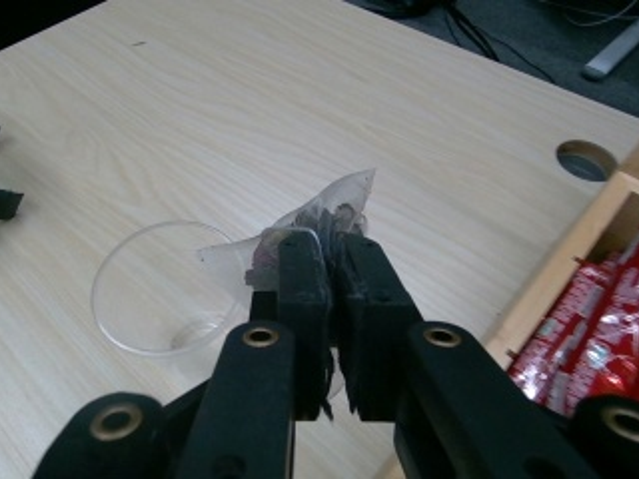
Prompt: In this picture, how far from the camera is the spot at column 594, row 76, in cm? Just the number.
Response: 150.9

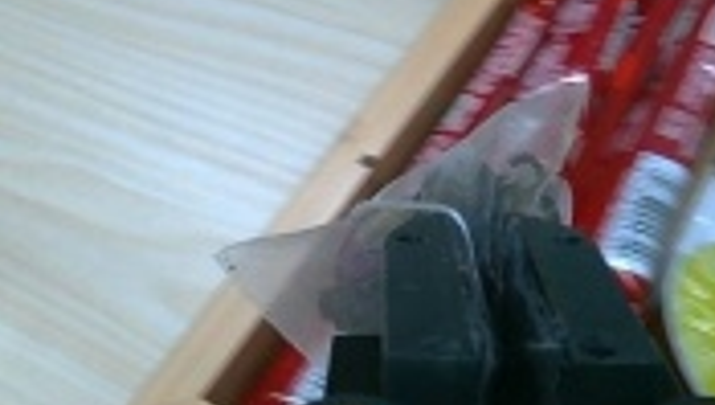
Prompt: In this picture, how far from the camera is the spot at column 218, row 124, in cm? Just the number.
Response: 32.0

